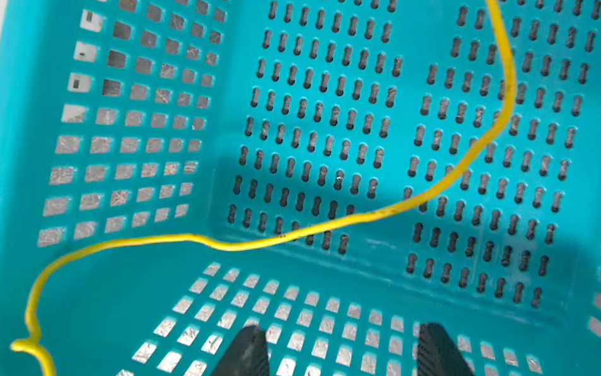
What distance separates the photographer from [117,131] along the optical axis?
180 millimetres

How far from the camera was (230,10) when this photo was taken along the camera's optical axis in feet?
0.717

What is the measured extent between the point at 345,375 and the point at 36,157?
0.136 m

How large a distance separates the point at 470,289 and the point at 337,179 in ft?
0.287

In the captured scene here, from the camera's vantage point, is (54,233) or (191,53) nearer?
(54,233)

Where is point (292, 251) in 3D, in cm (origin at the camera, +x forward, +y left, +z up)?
(24.2, 0.3, -3.1)

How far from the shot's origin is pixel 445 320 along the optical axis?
0.212 m

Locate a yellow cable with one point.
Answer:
(510, 89)

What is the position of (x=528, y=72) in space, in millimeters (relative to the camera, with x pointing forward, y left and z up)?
(199, -117, 55)

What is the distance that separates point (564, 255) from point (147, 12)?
22.4cm

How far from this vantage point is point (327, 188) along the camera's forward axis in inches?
9.16

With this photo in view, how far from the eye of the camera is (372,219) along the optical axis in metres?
0.227

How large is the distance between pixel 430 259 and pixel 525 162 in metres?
0.069

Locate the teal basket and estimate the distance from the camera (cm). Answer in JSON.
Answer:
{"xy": [2, 224], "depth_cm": 15.0}

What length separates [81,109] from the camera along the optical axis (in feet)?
0.543

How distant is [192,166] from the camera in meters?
0.230

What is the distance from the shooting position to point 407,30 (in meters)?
0.210

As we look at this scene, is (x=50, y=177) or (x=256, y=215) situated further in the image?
(x=256, y=215)

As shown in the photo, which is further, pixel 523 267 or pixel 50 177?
pixel 523 267
